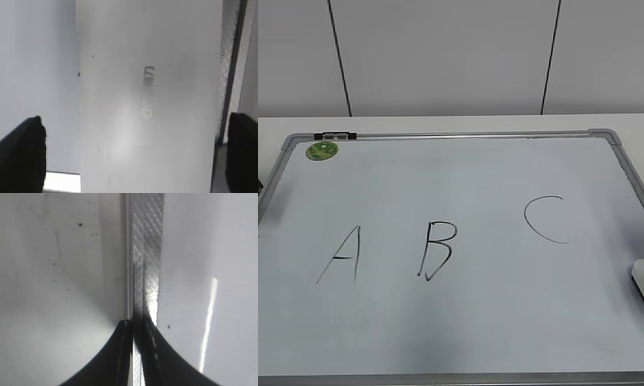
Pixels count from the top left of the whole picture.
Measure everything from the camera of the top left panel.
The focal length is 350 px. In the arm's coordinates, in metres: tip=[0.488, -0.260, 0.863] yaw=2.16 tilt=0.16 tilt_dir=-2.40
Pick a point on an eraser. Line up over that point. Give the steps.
Eraser: at (150, 72)
Spot straight below the gripper: (134, 111)
Gap right in the picture ~ 0.006 m
Gap up in the picture ~ 0.016 m
Picture right, in the arm's axes = (cos(yaw), sin(yaw)) = (cos(2.16), sin(2.16)) = (-0.556, 0.831)
Picture up, in the arm's axes = (-sin(yaw), cos(yaw)) = (-0.831, -0.556)
Move = gap right * picture right + gap up * picture up = 0.006 * (-0.556, 0.831) + 0.016 * (-0.831, -0.556) = (-0.017, -0.004) m
Target = tip + move = (0.488, -0.260) + (-0.017, -0.004) = (0.471, -0.264) m
Distance to move = sqrt((-0.017)**2 + (-0.004)**2) = 0.017 m
Already lined up (within 0.02 m)? 0.017 < 0.02, so yes
